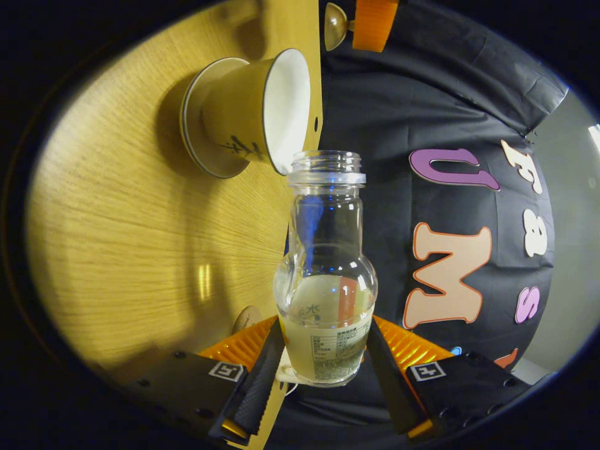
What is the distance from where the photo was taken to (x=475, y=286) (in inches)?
17.40

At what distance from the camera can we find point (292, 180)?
8.9cm

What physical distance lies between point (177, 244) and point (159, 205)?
0.034 metres

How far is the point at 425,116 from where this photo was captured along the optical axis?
65.6 cm

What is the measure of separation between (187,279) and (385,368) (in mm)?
144

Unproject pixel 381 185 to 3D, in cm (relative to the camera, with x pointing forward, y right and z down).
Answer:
(62.1, 27.0, -15.4)

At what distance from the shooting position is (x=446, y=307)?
1.488ft

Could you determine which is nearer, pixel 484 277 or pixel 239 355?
pixel 239 355

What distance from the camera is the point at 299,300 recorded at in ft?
0.287

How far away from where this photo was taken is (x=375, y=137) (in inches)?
26.56

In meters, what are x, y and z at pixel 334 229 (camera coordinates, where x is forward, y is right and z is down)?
(0.088, 0.015, 0.002)

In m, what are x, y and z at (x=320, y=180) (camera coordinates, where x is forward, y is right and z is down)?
(0.083, 0.008, -0.021)

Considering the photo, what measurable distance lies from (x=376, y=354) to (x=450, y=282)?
1.944 ft

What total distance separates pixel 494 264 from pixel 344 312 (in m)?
0.764

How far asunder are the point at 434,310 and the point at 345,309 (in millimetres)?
601

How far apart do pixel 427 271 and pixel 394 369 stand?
57.3 cm

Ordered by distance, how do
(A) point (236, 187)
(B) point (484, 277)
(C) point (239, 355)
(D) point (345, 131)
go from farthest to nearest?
(D) point (345, 131) → (B) point (484, 277) → (A) point (236, 187) → (C) point (239, 355)

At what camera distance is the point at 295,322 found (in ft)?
0.291

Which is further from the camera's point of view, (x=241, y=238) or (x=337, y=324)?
(x=241, y=238)

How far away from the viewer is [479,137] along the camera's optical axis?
57.5 cm

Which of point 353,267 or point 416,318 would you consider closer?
point 353,267

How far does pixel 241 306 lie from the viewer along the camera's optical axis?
21.5 cm

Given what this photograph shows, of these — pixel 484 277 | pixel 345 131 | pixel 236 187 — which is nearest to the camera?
pixel 236 187
